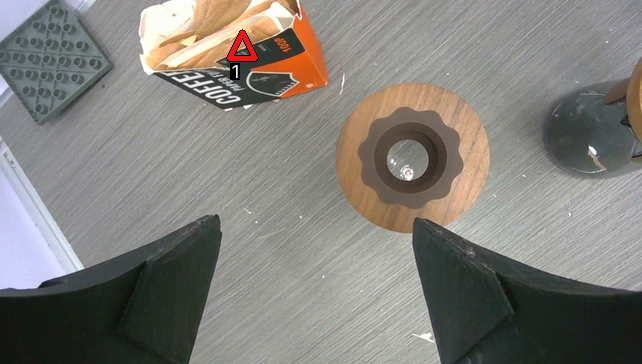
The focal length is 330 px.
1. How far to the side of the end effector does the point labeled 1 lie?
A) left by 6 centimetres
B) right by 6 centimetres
A
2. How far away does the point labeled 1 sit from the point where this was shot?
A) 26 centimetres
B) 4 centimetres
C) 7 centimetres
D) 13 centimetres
A
